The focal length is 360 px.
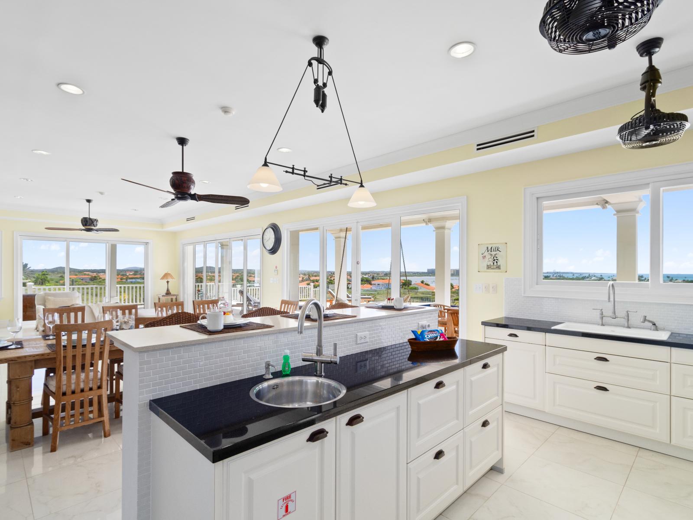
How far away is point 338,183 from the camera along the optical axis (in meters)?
3.67

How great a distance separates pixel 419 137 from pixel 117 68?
8.77 feet

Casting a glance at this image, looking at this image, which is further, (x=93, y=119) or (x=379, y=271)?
(x=379, y=271)

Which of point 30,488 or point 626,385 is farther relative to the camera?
point 626,385

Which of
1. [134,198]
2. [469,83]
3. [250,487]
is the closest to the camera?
[250,487]

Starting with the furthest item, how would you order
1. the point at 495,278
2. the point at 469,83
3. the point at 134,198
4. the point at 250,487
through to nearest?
the point at 134,198
the point at 495,278
the point at 469,83
the point at 250,487

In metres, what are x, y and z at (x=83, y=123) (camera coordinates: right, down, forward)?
(-2.47, -1.28, 3.34)

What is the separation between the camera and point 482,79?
8.48ft

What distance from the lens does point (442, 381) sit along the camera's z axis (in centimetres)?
192

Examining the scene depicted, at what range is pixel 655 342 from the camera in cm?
261

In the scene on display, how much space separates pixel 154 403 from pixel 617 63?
3.38 m

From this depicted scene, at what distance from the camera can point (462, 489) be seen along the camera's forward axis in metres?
2.10

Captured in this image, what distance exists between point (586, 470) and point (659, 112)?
7.71ft

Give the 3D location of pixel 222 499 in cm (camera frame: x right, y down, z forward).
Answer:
(-39, 75, 111)

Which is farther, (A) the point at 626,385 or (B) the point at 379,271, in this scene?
(B) the point at 379,271

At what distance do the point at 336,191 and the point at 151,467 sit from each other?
4.03 meters

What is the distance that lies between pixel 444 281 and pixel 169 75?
11.7 feet

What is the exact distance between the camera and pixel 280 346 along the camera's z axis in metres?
1.95

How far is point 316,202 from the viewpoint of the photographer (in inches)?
231

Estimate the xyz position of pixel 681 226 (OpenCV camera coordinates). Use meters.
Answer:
(2.79, -0.28, 2.97)

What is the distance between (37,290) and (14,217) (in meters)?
1.64

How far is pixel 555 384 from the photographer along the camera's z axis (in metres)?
3.12

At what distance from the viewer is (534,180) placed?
3.61m
